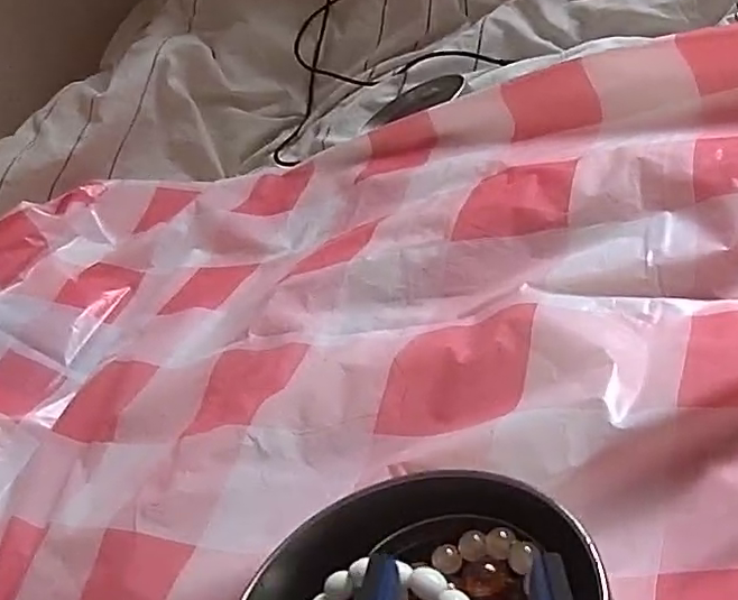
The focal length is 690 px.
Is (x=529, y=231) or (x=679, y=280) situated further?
(x=529, y=231)

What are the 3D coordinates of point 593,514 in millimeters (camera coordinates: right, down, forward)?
(65, 62, 187)

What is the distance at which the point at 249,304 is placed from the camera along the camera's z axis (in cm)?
39.6

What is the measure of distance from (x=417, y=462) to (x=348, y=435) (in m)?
0.04

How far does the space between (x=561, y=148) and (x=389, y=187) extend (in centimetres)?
11.5

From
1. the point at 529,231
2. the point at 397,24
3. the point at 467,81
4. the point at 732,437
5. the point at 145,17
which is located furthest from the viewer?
the point at 145,17

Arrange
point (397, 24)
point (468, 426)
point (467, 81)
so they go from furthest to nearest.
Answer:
point (397, 24), point (467, 81), point (468, 426)

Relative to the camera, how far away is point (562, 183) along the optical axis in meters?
0.31

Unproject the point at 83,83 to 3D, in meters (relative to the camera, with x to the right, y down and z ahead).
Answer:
(-0.301, -0.233, 0.658)

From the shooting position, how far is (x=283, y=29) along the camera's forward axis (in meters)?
0.71

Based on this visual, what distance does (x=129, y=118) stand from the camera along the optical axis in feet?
2.08

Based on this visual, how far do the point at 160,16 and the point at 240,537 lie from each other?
0.67 m

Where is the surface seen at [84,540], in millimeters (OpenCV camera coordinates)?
(-132, 102, 281)

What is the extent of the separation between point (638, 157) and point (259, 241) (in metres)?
0.27

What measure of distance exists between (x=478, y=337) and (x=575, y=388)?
53 mm

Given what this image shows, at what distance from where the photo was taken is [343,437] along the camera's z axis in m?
0.25

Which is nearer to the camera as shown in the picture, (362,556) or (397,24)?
(362,556)

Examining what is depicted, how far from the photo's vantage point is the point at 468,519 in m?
0.17

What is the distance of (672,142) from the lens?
0.29m

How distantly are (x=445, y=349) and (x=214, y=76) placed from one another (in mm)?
522

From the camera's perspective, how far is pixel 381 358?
27.9 centimetres

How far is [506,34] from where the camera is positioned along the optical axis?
557mm

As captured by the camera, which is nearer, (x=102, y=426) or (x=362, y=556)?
(x=362, y=556)
